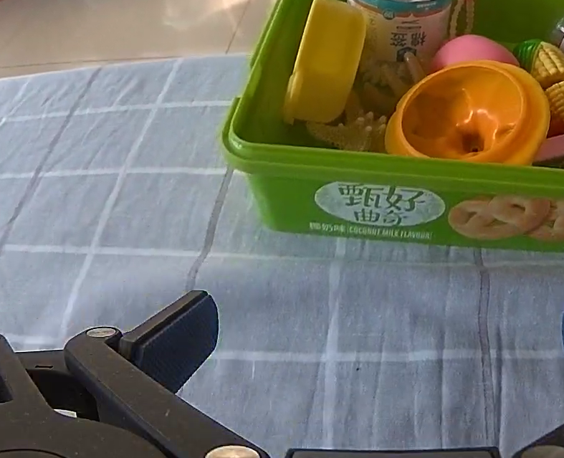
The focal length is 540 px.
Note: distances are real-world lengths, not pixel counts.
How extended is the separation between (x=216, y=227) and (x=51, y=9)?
1158 mm

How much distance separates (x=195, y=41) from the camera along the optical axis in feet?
3.274

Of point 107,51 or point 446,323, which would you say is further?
point 107,51

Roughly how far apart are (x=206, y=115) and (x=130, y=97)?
69mm

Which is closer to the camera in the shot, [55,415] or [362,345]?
[55,415]

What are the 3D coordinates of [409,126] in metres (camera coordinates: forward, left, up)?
(0.266, -0.065, 0.053)

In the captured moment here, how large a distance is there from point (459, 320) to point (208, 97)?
8.81 inches

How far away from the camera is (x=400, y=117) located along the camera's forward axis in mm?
263

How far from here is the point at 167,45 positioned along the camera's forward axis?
39.43 inches

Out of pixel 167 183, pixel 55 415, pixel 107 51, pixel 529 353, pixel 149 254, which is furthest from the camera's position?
pixel 107 51

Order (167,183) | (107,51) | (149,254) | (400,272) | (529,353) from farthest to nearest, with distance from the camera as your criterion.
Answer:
(107,51)
(167,183)
(149,254)
(400,272)
(529,353)

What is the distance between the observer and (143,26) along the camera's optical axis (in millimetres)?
1057

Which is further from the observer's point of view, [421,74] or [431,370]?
[421,74]

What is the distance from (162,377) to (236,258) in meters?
0.161

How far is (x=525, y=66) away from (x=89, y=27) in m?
1.039

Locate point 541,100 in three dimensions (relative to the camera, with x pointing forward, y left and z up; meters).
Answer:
(0.229, -0.123, 0.061)

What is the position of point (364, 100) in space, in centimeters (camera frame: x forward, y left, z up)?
(31.0, -4.8, 7.6)

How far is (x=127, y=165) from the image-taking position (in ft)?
1.090

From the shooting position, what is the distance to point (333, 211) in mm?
259

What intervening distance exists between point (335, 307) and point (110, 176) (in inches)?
6.62

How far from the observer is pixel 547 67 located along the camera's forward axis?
28.0 cm

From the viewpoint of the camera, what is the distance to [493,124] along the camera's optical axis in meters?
0.256

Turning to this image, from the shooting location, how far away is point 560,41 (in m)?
0.316
